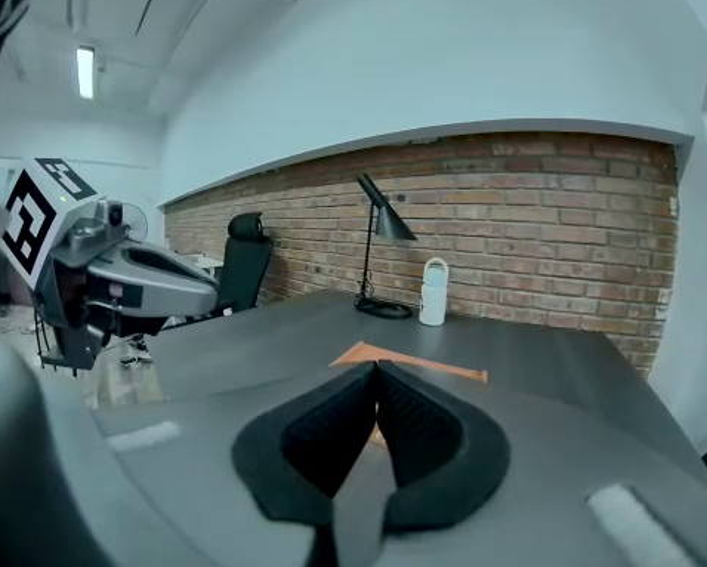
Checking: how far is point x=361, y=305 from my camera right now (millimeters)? About 877mm.
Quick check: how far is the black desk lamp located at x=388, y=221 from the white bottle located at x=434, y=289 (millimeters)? That's roughly 280mm.
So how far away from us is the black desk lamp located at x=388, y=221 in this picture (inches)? Around 29.3in.
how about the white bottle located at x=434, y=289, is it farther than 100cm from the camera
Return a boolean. false
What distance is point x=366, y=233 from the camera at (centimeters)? It's roughly 99.8cm from the lens.
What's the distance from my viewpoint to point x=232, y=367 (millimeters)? Estimated at 476mm.
